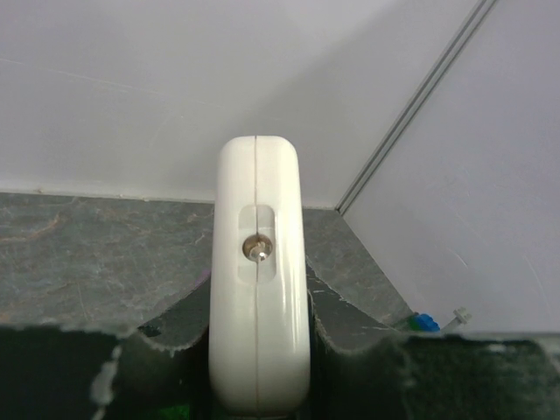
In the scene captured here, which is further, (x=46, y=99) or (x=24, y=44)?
(x=46, y=99)

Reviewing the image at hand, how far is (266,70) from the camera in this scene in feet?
2.51

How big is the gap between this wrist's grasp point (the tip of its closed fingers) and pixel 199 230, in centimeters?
69.5

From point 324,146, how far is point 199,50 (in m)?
0.43

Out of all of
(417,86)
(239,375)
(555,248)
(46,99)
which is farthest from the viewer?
(417,86)

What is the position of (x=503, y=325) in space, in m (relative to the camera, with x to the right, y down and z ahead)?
(0.480, 0.249, 0.815)

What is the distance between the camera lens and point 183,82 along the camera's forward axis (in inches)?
27.81

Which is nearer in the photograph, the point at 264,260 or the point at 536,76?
the point at 264,260

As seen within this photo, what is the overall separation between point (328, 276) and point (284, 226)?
858 millimetres

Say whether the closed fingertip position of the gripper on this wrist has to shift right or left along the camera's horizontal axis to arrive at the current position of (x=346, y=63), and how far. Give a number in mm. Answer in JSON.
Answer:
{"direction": "right", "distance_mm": 152}

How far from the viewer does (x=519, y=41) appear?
2.685 ft

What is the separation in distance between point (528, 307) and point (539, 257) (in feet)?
0.35

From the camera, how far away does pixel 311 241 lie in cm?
98.2

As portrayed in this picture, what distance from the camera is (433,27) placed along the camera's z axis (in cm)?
87.4

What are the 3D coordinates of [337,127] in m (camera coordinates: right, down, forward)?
(0.145, -0.210, 0.962)

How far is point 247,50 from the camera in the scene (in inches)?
28.25

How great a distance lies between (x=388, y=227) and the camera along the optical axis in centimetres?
107.2

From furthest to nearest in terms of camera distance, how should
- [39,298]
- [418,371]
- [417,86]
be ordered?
1. [417,86]
2. [39,298]
3. [418,371]

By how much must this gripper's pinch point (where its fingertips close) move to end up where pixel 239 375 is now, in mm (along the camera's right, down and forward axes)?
(-1, 8, -87)

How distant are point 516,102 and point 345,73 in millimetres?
374

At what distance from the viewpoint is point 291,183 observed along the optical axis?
0.07 metres

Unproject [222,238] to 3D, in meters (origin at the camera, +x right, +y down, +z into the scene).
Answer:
(-0.010, 0.005, 0.067)

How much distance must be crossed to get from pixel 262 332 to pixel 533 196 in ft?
2.94

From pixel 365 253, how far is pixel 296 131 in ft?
1.29

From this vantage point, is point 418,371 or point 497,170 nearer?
point 418,371

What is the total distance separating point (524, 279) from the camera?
79.0cm

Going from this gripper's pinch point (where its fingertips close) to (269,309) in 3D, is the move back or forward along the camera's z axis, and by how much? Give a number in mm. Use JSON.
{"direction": "back", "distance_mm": 86}
